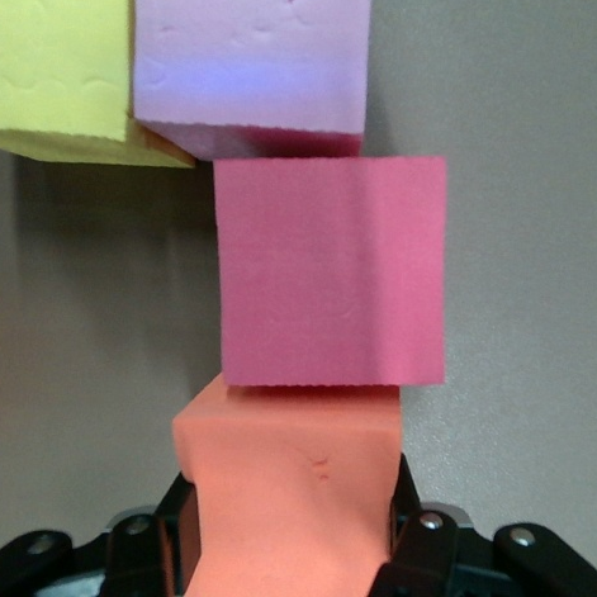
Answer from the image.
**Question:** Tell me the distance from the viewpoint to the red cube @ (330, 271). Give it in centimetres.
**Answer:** about 12.7 centimetres

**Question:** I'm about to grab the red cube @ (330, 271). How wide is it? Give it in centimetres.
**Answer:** about 5.7 centimetres

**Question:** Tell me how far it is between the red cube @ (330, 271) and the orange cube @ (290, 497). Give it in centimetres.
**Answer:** about 6.0 centimetres

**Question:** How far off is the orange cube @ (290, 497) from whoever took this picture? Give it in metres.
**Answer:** about 0.128 metres

